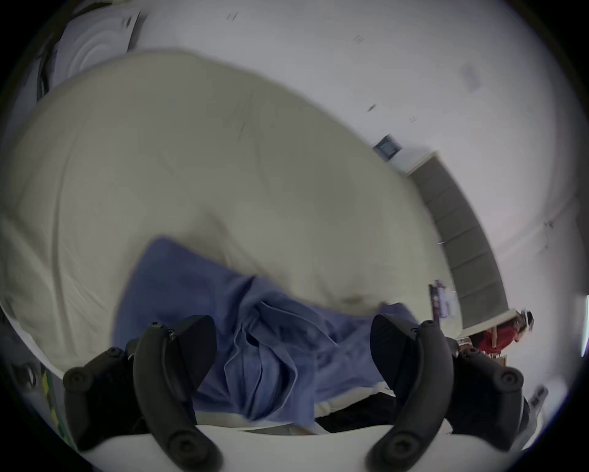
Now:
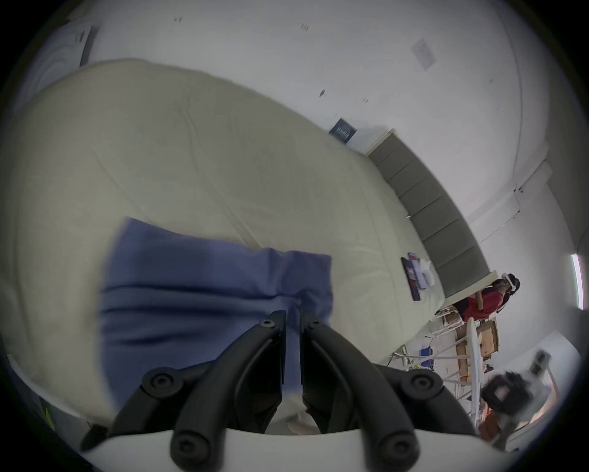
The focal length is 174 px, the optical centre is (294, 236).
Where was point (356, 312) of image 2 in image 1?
hidden
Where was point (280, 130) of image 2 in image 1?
[332, 146]
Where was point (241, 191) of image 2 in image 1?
[301, 209]
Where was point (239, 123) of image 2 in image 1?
[297, 137]
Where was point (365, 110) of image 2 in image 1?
[411, 129]
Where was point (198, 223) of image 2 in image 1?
[264, 236]
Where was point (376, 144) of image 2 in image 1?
[418, 165]
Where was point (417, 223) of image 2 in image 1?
[448, 251]
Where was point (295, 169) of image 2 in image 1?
[345, 190]
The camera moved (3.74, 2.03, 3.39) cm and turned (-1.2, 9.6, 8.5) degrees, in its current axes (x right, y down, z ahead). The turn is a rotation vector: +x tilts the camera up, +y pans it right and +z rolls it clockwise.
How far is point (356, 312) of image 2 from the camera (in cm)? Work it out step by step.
Match in image 1: hidden, so can't triangulate
Estimated depth: about 27.9 cm
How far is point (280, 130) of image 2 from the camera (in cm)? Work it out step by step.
Match in image 1: (332, 146)
Lens distortion: too large to triangulate
Estimated depth: about 49.5 cm
